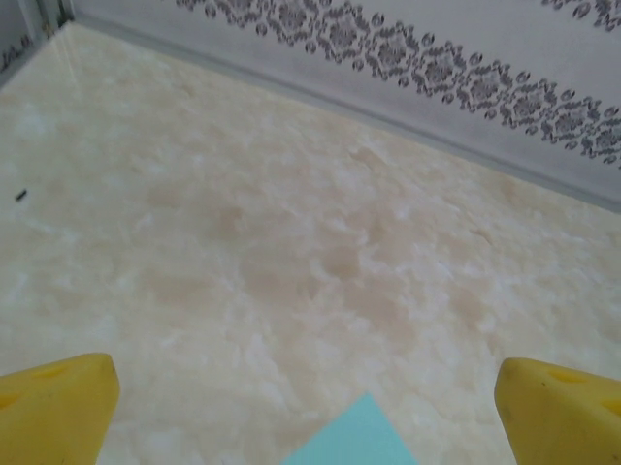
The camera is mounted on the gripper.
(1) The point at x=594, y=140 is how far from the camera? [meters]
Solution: Around 0.493 m.
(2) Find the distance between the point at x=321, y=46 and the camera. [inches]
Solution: Approximately 17.7 in.
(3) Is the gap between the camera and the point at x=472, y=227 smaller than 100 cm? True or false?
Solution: True.
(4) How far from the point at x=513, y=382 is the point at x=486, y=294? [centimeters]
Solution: They're about 33.0 cm apart.
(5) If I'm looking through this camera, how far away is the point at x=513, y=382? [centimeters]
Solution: Approximately 8.7 cm.
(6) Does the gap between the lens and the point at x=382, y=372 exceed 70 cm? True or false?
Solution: False.
